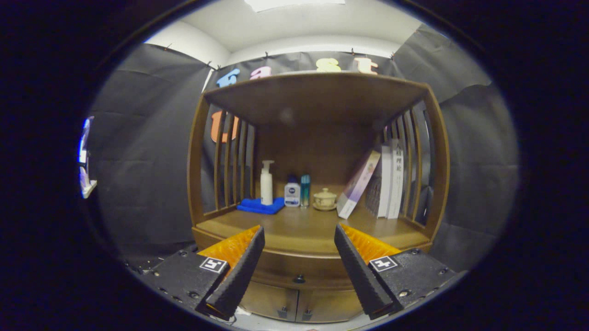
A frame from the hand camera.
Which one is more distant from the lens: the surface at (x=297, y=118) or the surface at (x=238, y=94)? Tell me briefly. That's the surface at (x=297, y=118).
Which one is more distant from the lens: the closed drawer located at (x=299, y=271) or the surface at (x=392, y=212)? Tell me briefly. That's the surface at (x=392, y=212).
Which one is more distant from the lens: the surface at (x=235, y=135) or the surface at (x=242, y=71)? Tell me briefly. That's the surface at (x=242, y=71).
